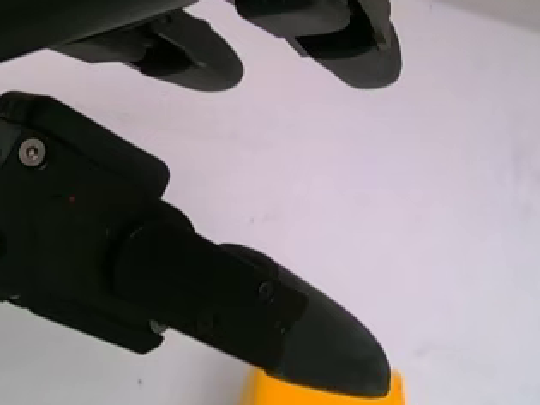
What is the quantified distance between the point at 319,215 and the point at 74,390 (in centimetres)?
13.7

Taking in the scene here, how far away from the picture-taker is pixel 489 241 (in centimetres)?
33.0

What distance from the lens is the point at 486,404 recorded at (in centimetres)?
26.8

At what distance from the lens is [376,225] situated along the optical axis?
1.060 feet

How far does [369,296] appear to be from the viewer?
0.968ft

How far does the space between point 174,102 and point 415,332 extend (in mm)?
167

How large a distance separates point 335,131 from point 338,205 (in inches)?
2.12

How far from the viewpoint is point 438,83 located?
0.415 meters

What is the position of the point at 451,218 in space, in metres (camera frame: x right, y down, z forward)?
(0.087, 0.007, 0.337)

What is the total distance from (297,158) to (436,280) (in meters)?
0.089

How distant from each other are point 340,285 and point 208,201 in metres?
0.070

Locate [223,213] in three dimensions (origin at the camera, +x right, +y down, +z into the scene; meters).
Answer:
(-0.021, 0.005, 0.309)

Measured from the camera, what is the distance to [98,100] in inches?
13.49

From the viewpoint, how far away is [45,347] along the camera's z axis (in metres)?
0.247

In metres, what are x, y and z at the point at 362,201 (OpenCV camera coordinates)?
(0.044, -0.001, 0.332)

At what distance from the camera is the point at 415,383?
268mm

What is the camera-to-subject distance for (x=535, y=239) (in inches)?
13.19

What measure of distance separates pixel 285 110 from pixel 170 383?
171mm
